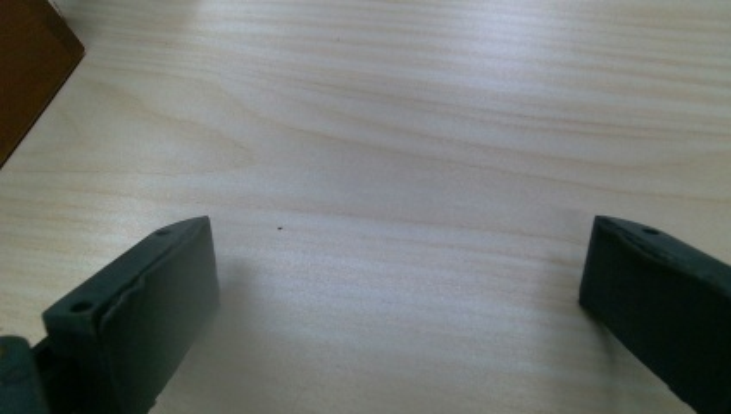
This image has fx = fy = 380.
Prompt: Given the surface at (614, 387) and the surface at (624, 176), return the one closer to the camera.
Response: Of the surface at (614, 387) and the surface at (624, 176), the lower depth value goes to the surface at (614, 387).

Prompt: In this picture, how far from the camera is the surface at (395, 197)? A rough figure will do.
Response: By my estimate, the surface at (395, 197) is 109 millimeters from the camera.

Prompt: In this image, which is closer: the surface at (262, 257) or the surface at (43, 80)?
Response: The nearer to the camera, of the surface at (262, 257) and the surface at (43, 80), is the surface at (262, 257).

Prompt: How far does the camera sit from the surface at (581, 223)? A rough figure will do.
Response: Relative to the camera, the surface at (581, 223) sits at a depth of 105 millimeters.

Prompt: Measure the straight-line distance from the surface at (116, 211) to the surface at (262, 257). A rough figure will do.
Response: Between the surface at (116, 211) and the surface at (262, 257), the distance is 46 millimeters.

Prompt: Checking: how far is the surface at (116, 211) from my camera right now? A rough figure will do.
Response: Along the camera's viewing axis, the surface at (116, 211) is 107 millimeters out.

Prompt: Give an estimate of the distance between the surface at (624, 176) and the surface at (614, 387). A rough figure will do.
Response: The distance separating the surface at (624, 176) and the surface at (614, 387) is roughly 60 millimeters.

